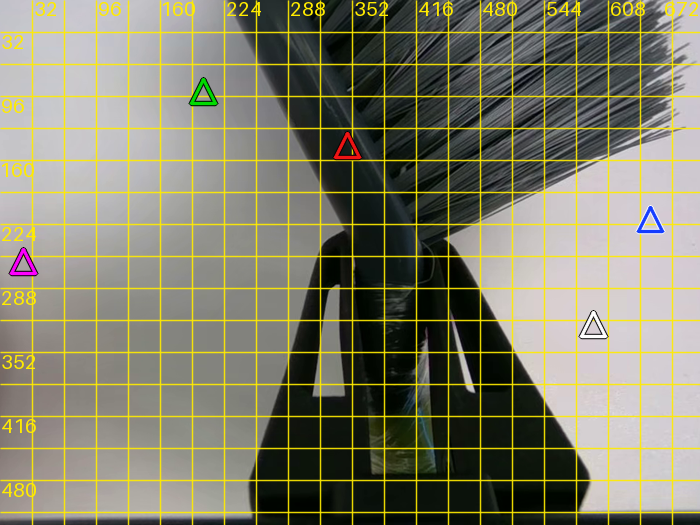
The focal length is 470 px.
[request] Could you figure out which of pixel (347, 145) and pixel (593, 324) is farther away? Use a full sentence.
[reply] Between pixel (347, 145) and pixel (593, 324), the one lying at greater depth is pixel (593, 324).
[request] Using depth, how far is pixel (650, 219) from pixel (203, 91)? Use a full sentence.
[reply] The distance of pixel (650, 219) from pixel (203, 91) is about 20.4 cm.
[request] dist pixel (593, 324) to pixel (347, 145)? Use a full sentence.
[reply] A straight line from pixel (593, 324) to pixel (347, 145) would be 13.6 cm long.
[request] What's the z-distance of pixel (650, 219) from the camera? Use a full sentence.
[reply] The distance from the camera to pixel (650, 219) is 19.5 cm.
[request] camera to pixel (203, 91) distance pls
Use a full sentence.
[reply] Along the camera's viewing axis, pixel (203, 91) is 21.7 cm out.
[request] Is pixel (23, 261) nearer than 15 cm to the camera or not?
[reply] No.
